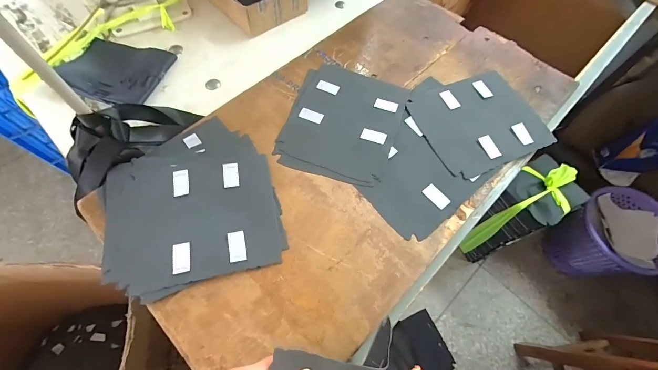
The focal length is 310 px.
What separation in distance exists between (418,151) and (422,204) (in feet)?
0.29

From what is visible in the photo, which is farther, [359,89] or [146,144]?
[359,89]

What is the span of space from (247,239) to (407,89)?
1.194 feet

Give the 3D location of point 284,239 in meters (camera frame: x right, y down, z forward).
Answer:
(-0.059, 0.072, 0.402)

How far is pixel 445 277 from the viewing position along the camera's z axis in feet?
3.79

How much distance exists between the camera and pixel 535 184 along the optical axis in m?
0.89

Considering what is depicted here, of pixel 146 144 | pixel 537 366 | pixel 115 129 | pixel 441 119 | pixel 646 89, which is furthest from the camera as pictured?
pixel 646 89

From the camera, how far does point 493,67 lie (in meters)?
0.57

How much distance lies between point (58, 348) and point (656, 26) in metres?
1.89

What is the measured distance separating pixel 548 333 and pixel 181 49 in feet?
4.58

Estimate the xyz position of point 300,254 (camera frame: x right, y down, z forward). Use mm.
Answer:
(-36, 89, 395)

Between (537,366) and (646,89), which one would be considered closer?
(537,366)

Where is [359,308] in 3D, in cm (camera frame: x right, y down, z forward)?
(3.6, 14.8, 36.9)

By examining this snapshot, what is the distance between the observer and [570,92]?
55.6 cm

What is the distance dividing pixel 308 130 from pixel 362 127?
0.09 meters

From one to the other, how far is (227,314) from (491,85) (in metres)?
0.55

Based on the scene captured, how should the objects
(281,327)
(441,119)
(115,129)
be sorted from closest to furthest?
(281,327), (115,129), (441,119)

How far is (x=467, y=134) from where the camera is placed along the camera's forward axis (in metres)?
0.49

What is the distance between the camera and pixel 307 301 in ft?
1.21

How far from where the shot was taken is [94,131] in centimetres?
41.8

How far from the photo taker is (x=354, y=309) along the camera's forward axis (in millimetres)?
368

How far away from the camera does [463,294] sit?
1129 mm

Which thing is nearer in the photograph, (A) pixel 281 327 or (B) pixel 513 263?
(A) pixel 281 327
